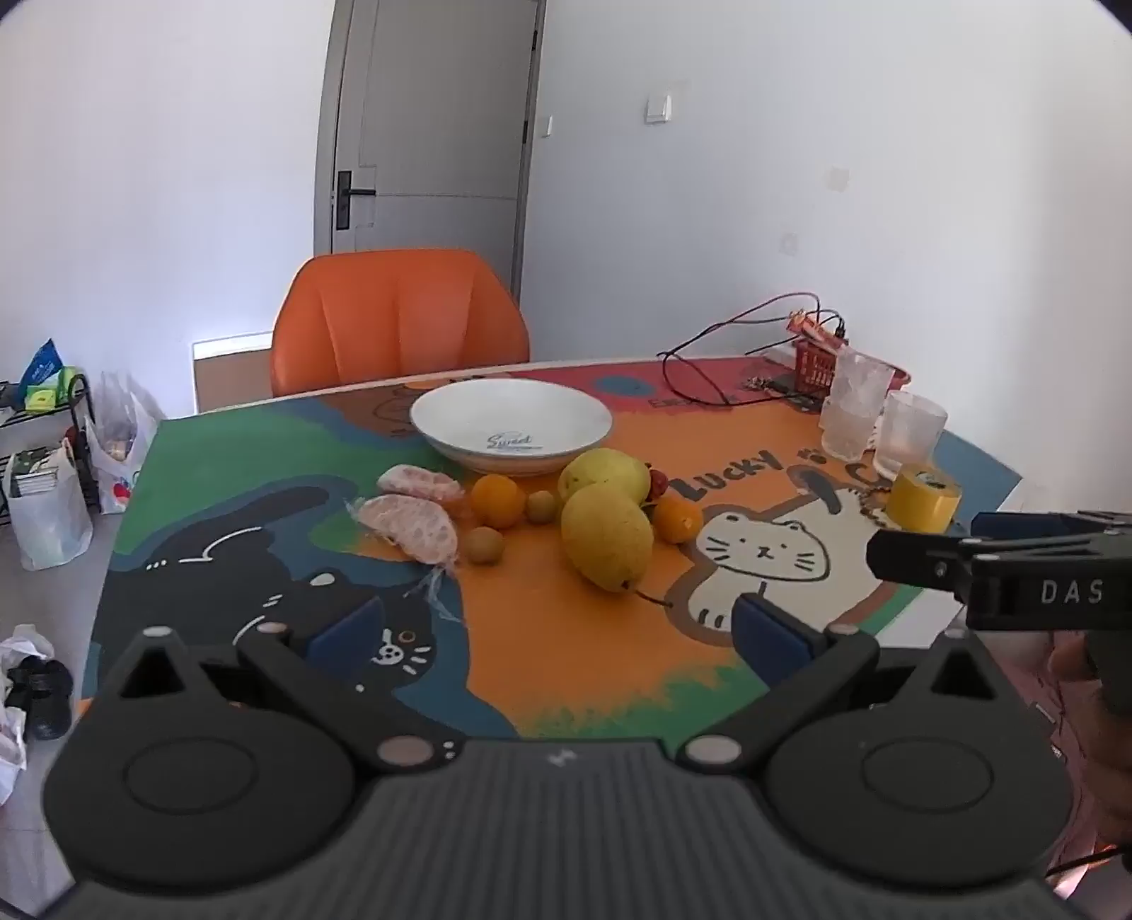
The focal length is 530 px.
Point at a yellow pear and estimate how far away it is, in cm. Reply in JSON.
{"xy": [607, 531], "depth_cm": 33.8}
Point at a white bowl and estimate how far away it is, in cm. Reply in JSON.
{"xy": [513, 426], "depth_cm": 57.2}
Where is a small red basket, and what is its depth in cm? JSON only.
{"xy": [815, 365], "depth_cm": 81.8}
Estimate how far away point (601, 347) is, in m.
1.771
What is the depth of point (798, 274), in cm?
104.5
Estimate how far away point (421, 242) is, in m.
1.928
